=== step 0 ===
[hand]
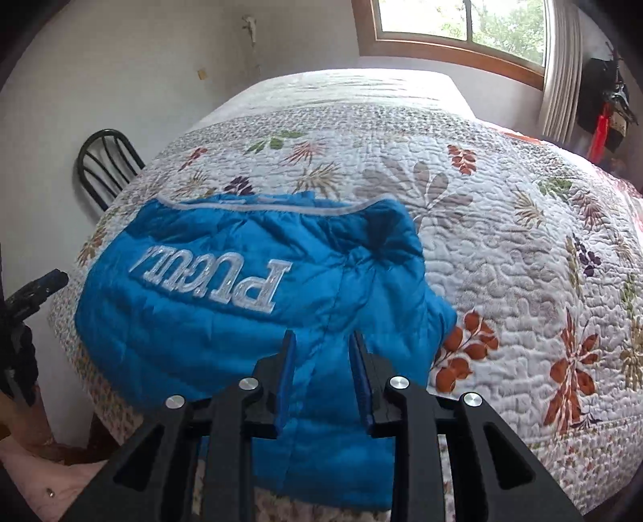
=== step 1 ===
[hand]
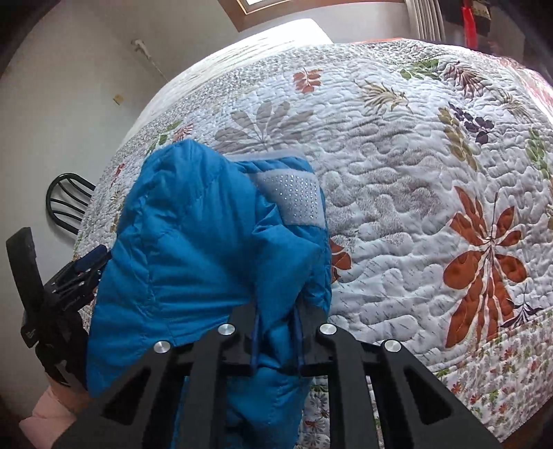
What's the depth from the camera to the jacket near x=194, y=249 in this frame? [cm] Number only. 11.3
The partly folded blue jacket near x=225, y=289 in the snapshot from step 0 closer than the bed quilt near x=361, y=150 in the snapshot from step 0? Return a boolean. True
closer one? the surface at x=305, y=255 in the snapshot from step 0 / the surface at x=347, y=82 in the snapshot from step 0 surface at x=305, y=255 in the snapshot from step 0
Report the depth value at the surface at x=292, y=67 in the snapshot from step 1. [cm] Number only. 33.6
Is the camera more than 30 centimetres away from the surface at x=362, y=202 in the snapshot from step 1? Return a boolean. False
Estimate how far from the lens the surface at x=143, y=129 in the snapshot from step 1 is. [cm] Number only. 58.8
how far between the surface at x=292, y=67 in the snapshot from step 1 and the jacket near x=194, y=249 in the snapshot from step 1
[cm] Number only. 42.7
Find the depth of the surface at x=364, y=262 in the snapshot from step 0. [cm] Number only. 20.3
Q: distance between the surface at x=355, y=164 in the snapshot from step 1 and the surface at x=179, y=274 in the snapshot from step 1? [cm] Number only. 17.6
